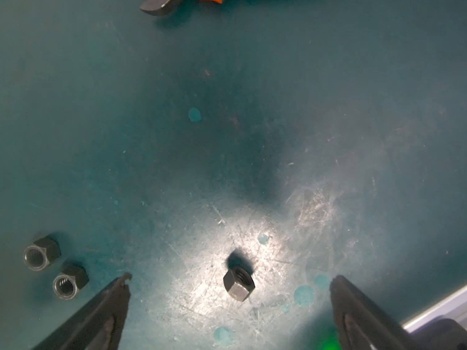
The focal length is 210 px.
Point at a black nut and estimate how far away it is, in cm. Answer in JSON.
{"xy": [70, 281], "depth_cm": 17.5}
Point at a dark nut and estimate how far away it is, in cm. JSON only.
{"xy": [239, 283], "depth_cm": 14.7}
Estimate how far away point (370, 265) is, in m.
0.158
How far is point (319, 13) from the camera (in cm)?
13.9
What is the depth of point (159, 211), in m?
0.165
